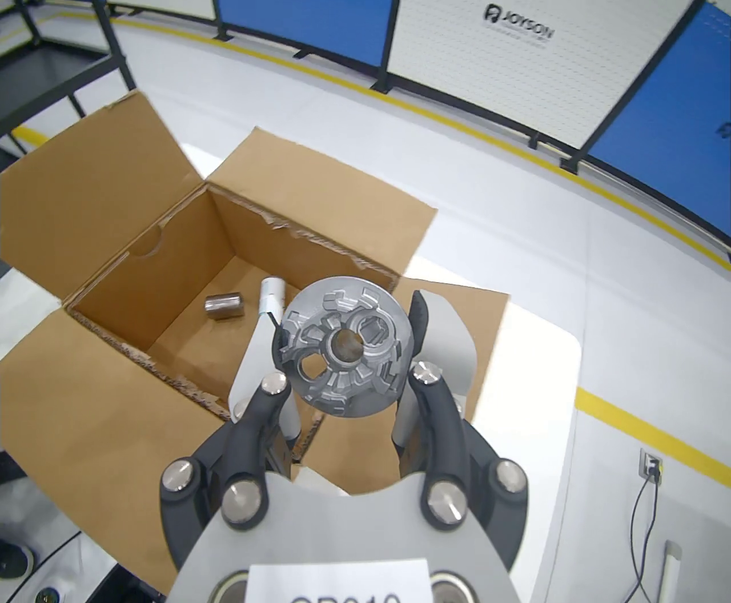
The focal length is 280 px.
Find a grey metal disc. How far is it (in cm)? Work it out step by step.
Position in the image: (342, 366)
Opposite edges: (326, 413), (360, 279)
Span in pixels = √((360 − 326)² + (413 − 279)²) = 138 px
True span ≈ 5.4 cm
Distance from the camera = focal length × true span / span in pixels = 280 × 5.4 / 138 = 11.0 cm
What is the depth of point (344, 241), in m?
0.348
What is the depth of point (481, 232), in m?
1.511
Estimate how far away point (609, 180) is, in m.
1.869
